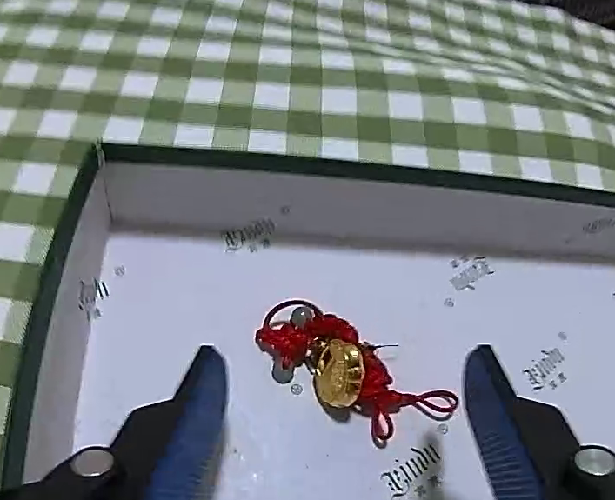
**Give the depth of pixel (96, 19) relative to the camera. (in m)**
0.236 metres

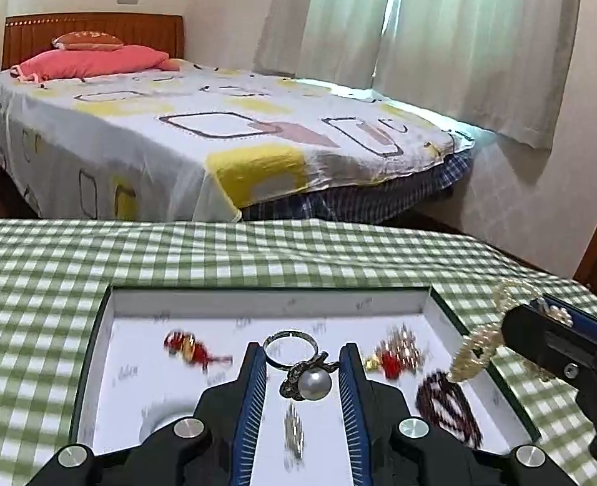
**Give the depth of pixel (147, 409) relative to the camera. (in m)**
0.248 metres

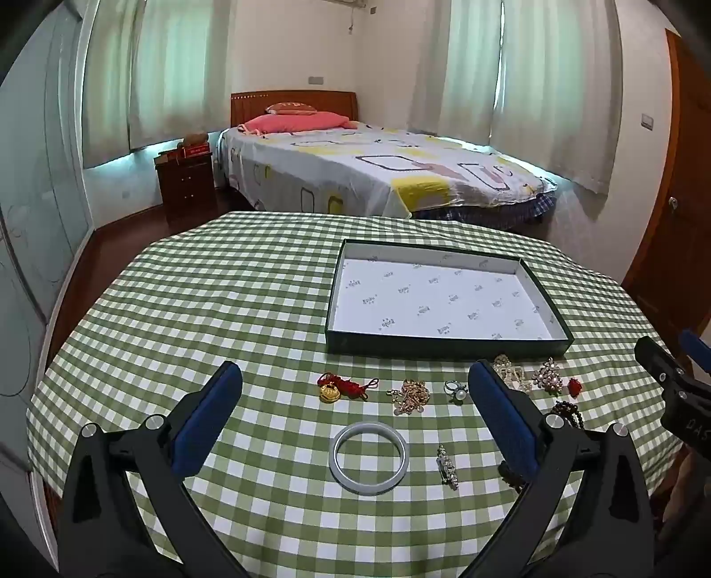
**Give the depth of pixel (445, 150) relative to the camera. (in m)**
1.344 metres

